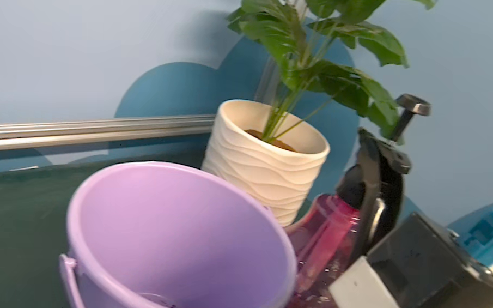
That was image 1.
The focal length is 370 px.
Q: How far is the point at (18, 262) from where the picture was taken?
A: approx. 400 millimeters
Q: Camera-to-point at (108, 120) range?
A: approx. 624 millimeters
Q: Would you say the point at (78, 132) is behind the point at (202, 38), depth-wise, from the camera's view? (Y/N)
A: N
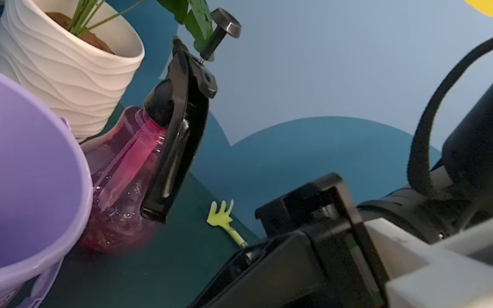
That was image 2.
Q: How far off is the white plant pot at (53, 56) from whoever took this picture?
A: approx. 441 millimeters
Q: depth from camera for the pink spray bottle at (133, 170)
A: approx. 394 millimeters
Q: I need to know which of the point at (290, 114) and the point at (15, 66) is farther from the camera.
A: the point at (290, 114)
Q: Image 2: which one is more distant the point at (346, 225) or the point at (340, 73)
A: the point at (340, 73)
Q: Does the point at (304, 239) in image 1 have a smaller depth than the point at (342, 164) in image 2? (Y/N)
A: Y
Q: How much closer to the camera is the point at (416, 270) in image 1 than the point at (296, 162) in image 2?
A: 549 millimeters
